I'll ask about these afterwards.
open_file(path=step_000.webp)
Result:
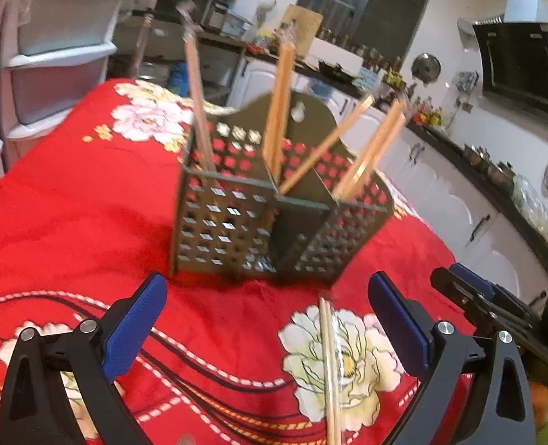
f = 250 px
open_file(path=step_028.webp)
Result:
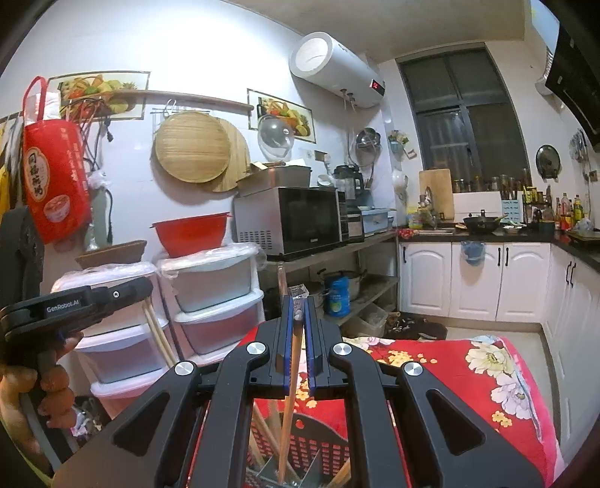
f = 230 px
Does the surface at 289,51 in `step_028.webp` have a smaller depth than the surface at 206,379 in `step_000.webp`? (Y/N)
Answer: N.
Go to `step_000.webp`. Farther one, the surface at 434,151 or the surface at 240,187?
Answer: The surface at 434,151.
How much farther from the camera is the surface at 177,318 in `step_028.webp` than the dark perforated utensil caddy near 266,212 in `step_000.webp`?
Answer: 44.6 cm.
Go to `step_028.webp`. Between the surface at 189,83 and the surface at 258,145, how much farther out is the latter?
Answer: Approx. 34.9 cm.
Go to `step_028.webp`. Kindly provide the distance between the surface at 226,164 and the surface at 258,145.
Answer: Approx. 29.3 cm.
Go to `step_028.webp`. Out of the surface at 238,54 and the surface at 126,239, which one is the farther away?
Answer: The surface at 238,54.
